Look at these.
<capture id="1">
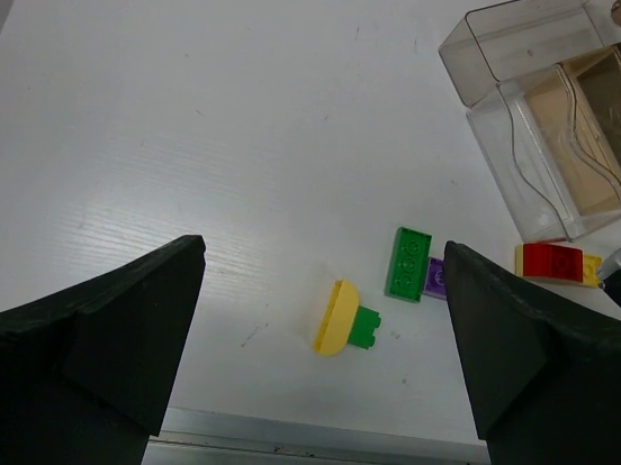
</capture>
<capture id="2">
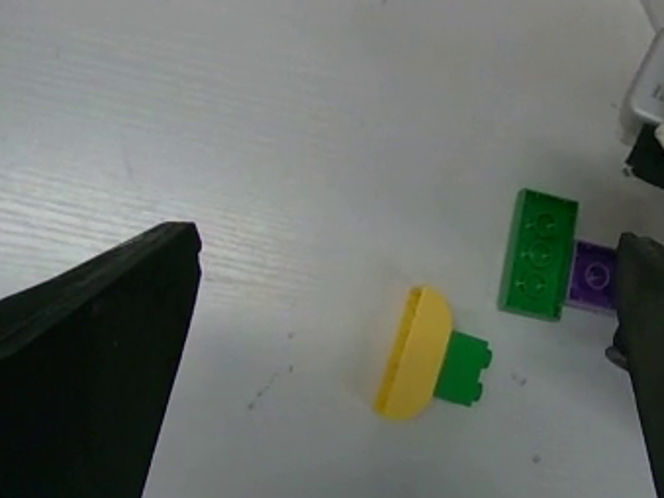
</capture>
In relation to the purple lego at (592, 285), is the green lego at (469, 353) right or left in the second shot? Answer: left
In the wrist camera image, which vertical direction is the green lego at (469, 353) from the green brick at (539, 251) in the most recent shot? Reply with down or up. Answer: down
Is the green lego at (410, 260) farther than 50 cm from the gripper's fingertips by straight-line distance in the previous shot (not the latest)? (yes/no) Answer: No
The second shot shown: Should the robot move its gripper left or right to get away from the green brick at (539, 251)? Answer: left
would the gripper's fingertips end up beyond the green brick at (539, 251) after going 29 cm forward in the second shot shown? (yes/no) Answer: Yes
